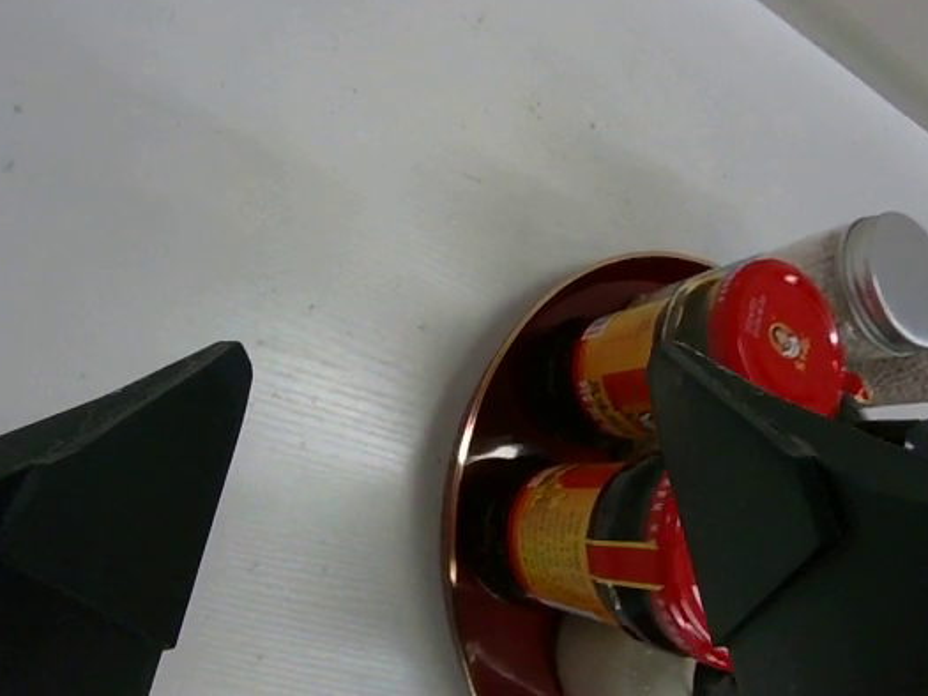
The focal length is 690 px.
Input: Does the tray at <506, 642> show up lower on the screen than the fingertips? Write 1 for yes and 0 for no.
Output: 1
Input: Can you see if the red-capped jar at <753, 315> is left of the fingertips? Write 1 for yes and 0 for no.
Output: 0
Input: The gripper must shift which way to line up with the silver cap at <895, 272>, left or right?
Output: right
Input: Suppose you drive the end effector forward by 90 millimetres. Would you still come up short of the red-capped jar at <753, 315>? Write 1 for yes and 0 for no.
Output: 0
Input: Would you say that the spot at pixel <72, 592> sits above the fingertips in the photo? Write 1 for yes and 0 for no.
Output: 0
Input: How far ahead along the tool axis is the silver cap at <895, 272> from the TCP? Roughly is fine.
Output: 9 centimetres
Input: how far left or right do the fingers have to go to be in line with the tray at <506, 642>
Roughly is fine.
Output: 2 centimetres right
